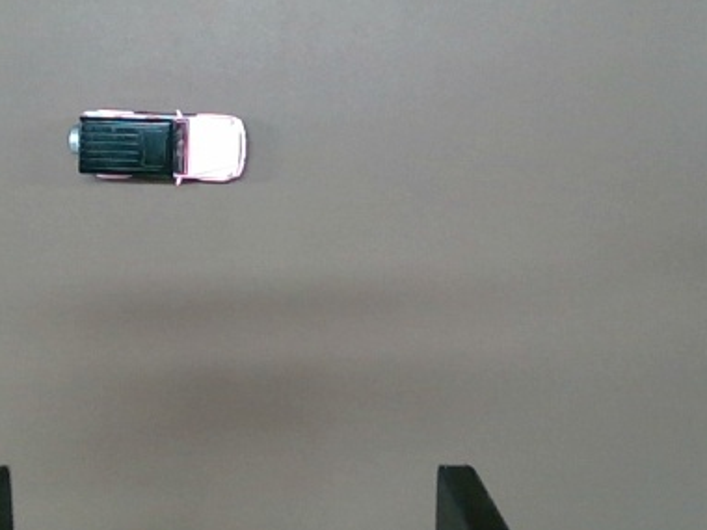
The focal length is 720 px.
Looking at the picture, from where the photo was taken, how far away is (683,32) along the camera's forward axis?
0.583 m

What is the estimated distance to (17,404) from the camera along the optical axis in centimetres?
58.5

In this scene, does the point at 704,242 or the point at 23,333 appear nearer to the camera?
the point at 23,333

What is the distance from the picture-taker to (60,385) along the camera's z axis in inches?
23.09

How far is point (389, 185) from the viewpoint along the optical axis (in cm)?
58.2

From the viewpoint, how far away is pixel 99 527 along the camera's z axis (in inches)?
24.20

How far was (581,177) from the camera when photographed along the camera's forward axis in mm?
598

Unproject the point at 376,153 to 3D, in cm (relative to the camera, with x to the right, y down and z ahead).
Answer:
(1.8, -8.9, 57.6)

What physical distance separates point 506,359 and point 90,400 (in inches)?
13.72

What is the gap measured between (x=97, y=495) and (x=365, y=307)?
0.916 ft

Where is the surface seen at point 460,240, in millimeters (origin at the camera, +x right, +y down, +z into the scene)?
(85, -20, 598)

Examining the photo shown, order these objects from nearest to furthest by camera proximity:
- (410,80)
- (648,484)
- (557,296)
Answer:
(410,80)
(557,296)
(648,484)

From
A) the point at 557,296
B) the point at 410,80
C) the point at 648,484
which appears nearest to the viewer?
the point at 410,80

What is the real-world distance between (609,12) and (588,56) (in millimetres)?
37

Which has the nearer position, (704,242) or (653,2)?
(653,2)

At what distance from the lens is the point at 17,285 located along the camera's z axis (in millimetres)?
566

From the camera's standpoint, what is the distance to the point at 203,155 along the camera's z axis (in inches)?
21.01

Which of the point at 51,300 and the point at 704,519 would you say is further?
the point at 704,519

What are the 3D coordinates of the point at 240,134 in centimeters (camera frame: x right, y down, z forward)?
(-8.6, -10.0, 54.1)

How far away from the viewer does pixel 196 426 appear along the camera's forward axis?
606 millimetres

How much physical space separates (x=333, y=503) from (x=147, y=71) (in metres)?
0.392

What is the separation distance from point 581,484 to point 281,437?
0.258m

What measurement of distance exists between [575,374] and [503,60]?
0.267 metres
